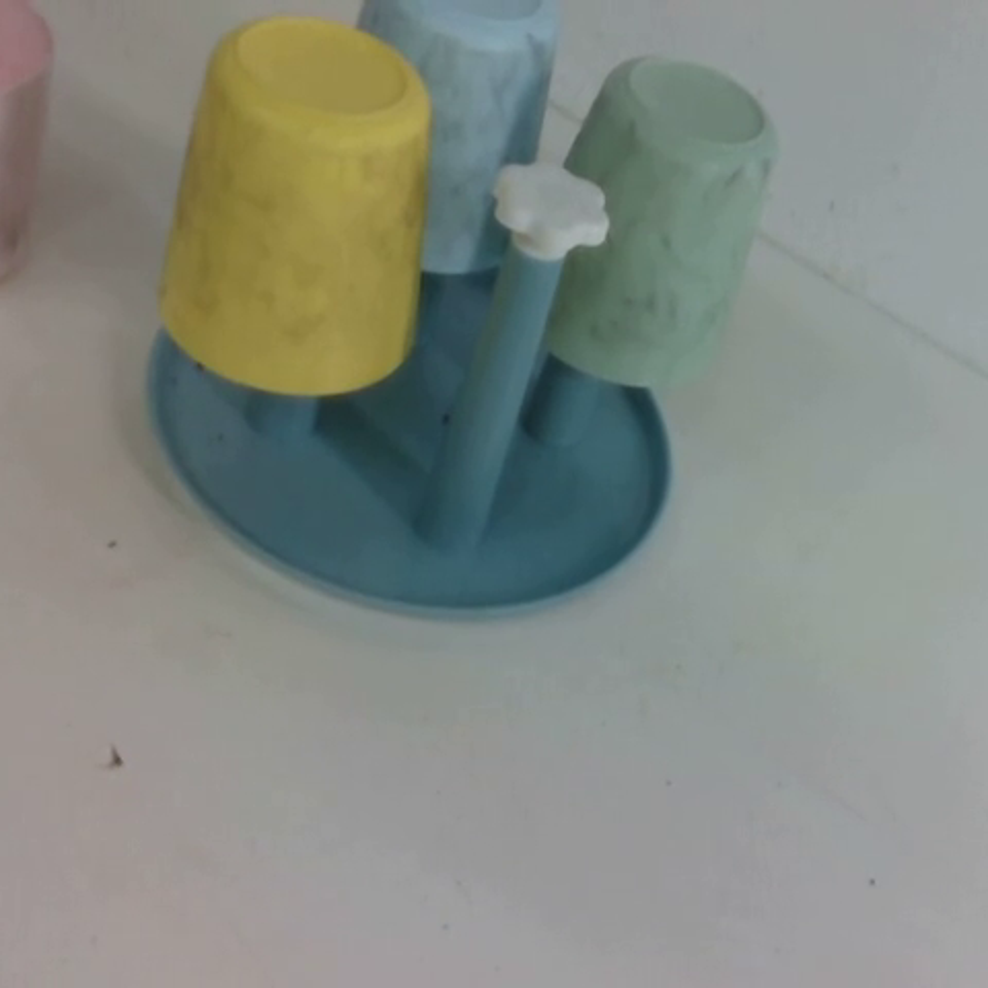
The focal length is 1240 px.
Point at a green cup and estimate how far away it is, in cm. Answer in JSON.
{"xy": [678, 143], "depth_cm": 37.1}
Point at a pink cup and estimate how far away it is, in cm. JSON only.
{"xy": [13, 42], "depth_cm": 39.2}
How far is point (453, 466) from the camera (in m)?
0.403
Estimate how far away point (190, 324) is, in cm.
36.4
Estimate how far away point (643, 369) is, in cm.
42.6
